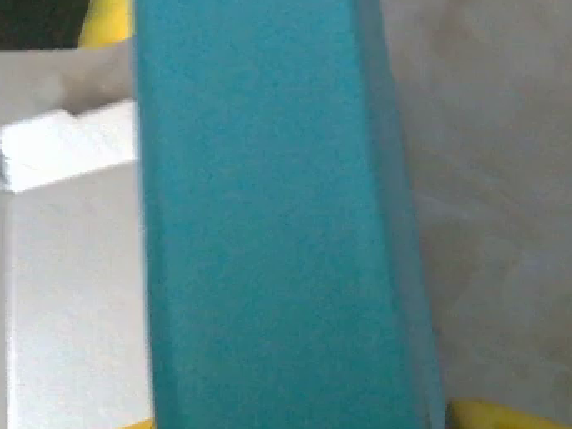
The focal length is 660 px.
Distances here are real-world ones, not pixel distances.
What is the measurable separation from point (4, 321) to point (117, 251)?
0.060 metres

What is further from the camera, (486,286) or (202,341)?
(486,286)

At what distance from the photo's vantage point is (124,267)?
0.242m

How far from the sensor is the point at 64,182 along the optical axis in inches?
10.08

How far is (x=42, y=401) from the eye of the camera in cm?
25.4

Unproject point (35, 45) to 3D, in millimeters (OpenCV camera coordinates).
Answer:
(-43, -29, 114)

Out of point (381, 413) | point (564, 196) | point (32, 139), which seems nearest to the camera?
point (381, 413)

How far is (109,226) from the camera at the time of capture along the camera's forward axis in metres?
0.246

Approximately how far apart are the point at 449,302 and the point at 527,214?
0.034 m

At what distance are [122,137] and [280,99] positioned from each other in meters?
0.187

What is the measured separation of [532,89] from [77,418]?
7.62 inches

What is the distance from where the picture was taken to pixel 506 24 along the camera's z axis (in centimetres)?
18.8

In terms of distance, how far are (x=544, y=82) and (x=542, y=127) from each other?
13mm

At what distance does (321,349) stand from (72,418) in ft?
0.682

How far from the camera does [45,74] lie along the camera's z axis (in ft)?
0.864

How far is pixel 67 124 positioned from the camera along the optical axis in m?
0.257

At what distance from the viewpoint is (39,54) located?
26.6 centimetres

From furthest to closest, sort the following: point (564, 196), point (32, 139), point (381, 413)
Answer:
point (32, 139) > point (564, 196) > point (381, 413)

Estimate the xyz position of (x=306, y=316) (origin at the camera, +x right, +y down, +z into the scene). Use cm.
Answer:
(0.2, 1.0, 6.6)

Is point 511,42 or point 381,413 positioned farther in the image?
point 511,42

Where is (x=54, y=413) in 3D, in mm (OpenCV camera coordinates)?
(-85, 73, 251)

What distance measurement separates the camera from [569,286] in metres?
0.178
